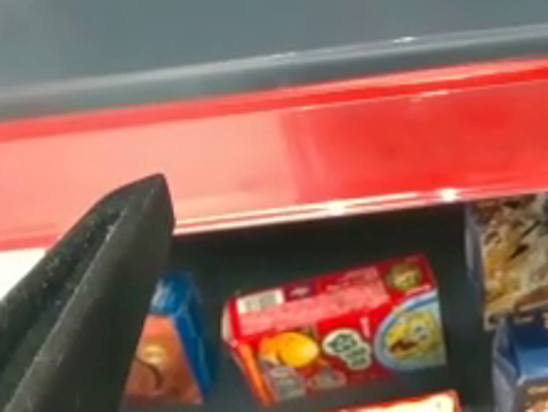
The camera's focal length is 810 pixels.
[request] Tell me if the point at (246, 45) is farther away than the point at (75, 284).
[reply] Yep
[request] What depth does the camera see the point at (55, 103) at?
[reply] 10.4 inches
[request] the camera and the point at (177, 361) less than 37 inches apart?
[reply] Yep
[request] Answer this for the image: the point at (393, 286) closer to the camera than the point at (244, 6)?
[reply] Nope
